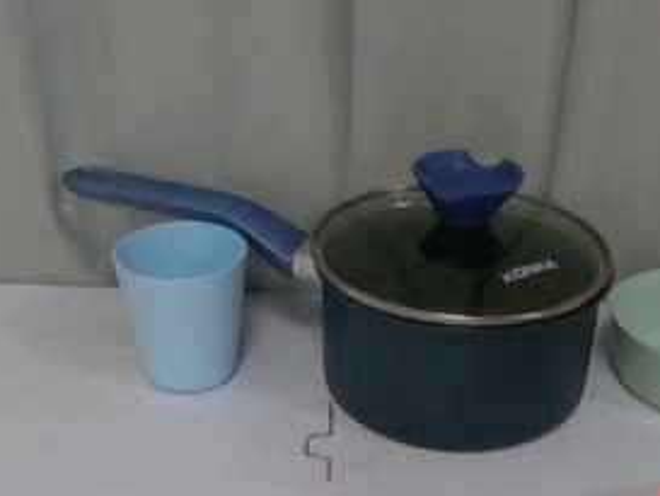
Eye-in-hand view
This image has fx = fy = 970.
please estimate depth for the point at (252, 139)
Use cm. 61.0 centimetres
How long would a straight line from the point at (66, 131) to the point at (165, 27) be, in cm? 9.9 centimetres
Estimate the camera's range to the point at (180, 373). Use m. 0.565 metres
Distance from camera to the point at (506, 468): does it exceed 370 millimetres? yes
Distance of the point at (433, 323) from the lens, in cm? 48.3 centimetres
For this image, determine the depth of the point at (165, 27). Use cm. 57.6 centimetres
